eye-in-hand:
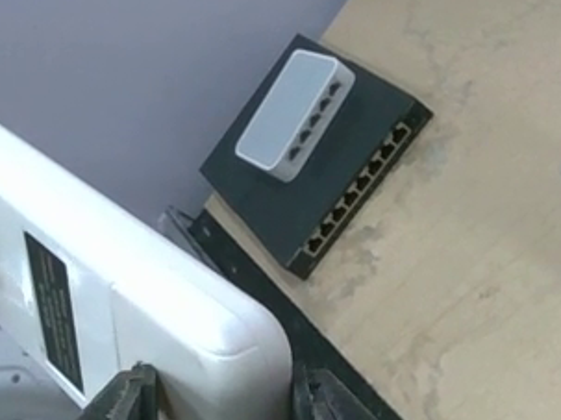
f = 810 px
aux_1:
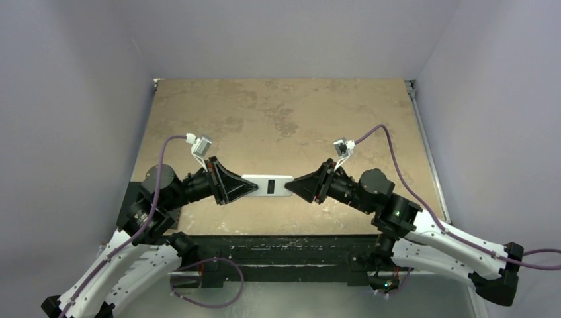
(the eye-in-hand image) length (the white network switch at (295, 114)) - 106 mm
